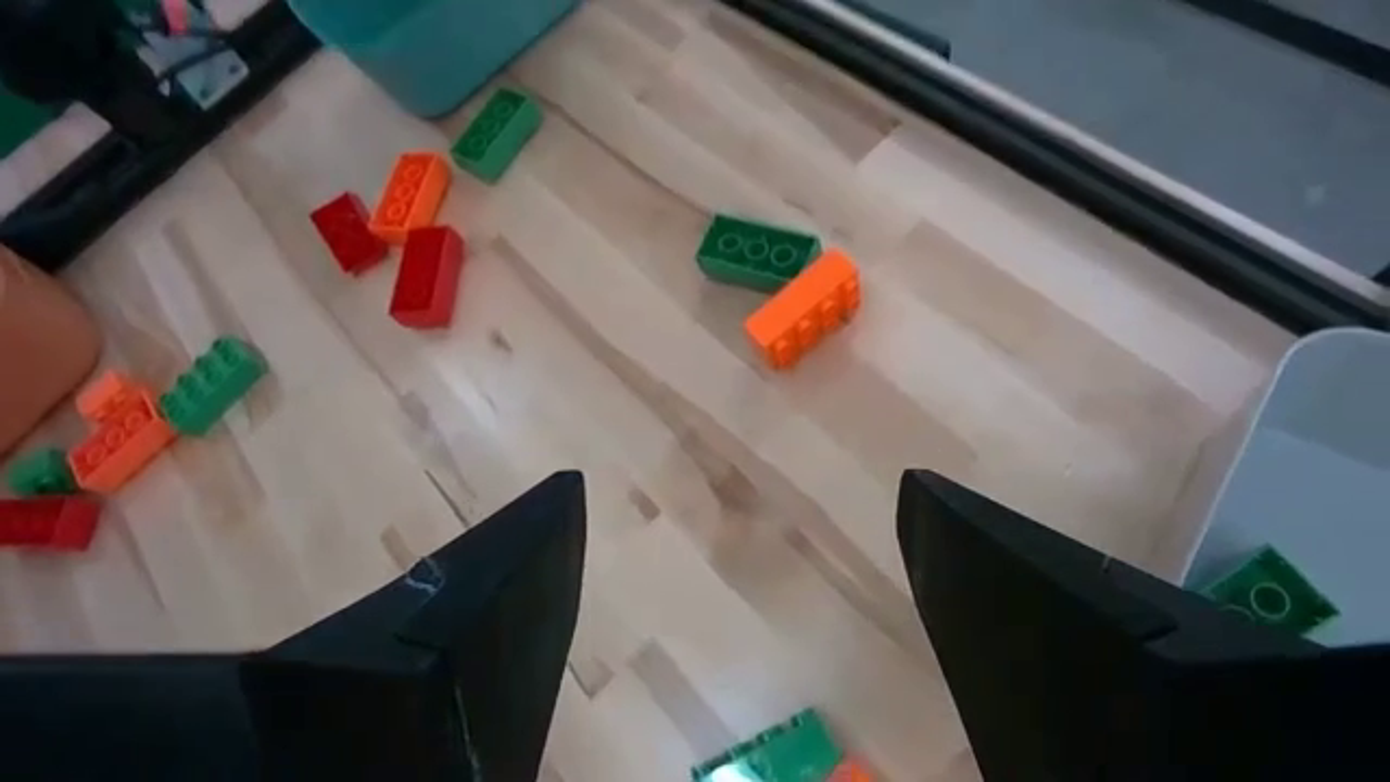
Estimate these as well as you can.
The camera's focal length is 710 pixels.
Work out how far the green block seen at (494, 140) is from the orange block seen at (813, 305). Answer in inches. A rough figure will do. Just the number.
10
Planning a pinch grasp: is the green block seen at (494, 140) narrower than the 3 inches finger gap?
Yes.
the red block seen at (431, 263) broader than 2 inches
No.
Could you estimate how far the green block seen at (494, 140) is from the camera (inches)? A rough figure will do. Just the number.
19
